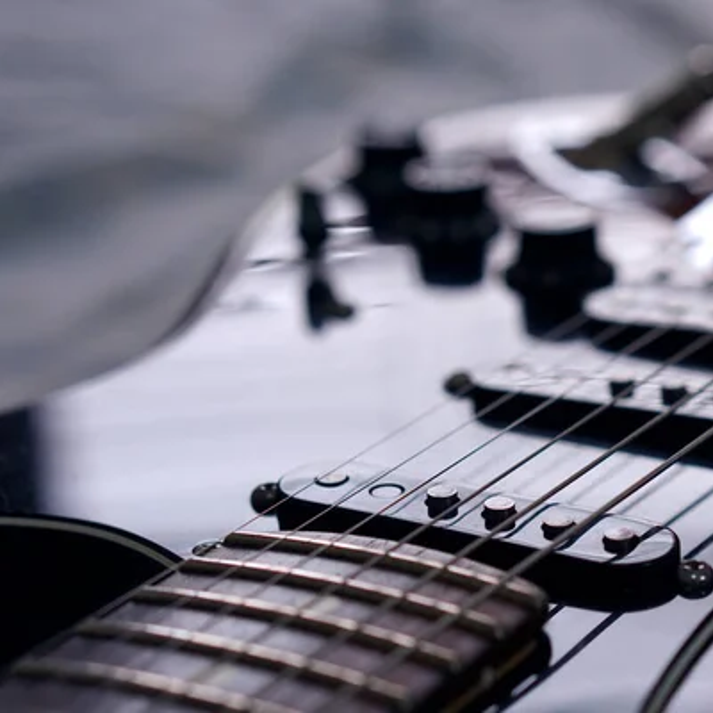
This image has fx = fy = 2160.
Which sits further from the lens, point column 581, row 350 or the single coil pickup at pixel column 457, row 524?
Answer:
point column 581, row 350
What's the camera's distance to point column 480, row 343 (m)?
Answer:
0.423 meters
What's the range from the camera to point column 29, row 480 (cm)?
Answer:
37.2 centimeters
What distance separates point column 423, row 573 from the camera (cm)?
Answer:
32.0 centimeters
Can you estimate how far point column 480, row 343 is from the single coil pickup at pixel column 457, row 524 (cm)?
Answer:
9.3 centimeters
